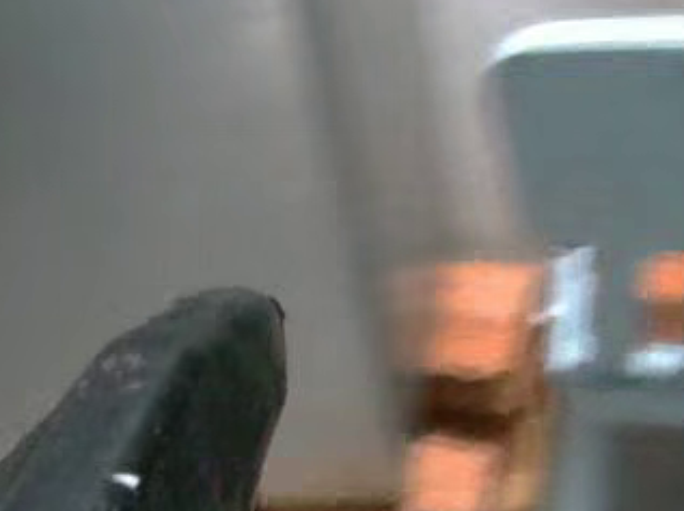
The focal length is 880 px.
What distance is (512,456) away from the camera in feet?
3.00

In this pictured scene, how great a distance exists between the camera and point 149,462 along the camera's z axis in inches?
2.66

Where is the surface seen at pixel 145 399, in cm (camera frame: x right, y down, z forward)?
(-1.5, 1.2, 7.2)

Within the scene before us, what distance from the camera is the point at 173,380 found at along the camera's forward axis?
0.07 m

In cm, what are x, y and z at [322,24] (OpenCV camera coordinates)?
(-0.9, -13.2, 51.6)

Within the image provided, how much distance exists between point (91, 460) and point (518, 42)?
442 mm

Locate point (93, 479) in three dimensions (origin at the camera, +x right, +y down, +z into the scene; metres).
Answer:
(-0.017, 0.016, 0.066)

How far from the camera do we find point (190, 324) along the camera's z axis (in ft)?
0.28

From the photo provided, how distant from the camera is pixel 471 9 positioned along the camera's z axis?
94.1 cm

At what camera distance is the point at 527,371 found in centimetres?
92.1

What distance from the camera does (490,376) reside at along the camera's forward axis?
35.31 inches

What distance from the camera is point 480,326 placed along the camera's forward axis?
0.94m

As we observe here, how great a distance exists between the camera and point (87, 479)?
0.215 ft

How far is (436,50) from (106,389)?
2.814ft
